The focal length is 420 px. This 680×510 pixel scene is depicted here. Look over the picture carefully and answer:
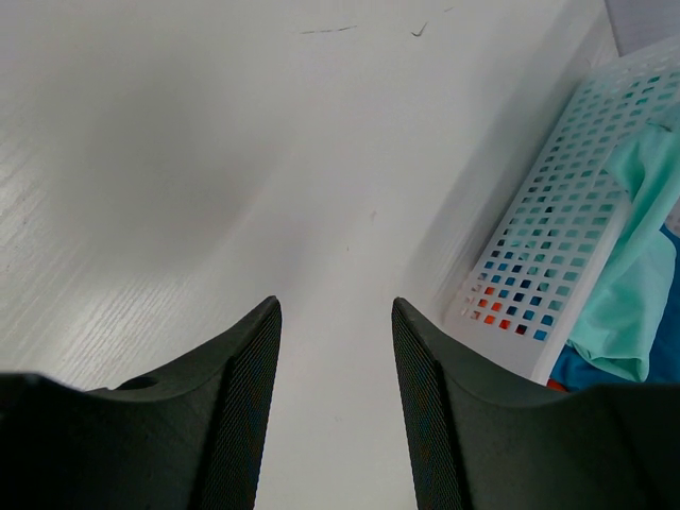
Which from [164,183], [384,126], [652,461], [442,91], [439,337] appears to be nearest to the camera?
[652,461]

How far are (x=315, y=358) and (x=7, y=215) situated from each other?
175 millimetres

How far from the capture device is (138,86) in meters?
0.18

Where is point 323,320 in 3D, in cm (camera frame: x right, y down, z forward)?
(-1.1, 4.2, 26.4)

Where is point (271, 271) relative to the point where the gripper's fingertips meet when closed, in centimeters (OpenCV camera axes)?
(-3.7, -0.8, 8.6)

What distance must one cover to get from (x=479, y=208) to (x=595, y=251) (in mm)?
102

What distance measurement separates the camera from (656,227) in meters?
0.23

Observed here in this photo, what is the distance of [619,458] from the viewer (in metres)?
0.03

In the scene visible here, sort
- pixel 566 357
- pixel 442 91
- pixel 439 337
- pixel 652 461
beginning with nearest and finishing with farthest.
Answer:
1. pixel 652 461
2. pixel 439 337
3. pixel 442 91
4. pixel 566 357

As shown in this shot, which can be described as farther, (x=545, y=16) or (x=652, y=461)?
(x=545, y=16)

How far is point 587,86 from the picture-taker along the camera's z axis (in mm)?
353

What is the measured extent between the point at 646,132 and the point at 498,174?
0.405ft

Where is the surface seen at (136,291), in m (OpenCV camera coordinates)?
(-0.097, 0.018, 0.197)

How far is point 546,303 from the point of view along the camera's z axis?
0.840 ft

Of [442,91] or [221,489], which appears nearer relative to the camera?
[221,489]

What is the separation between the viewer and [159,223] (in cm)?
19.6

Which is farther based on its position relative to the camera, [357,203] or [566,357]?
[566,357]

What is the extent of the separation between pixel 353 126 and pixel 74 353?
0.19 metres

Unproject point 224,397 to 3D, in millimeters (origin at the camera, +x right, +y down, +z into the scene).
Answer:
(-22, 27, 78)

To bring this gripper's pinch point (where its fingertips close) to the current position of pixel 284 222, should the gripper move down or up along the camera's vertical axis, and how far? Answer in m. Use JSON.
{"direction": "up", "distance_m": 0.036}

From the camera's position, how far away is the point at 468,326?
0.992 feet

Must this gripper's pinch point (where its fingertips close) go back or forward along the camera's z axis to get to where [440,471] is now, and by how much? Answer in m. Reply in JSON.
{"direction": "back", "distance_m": 0.073}

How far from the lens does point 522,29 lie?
316 mm

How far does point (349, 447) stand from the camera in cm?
30.2

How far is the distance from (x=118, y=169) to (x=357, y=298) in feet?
0.52

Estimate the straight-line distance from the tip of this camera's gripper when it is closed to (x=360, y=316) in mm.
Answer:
134

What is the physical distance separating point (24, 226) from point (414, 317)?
16.0 centimetres
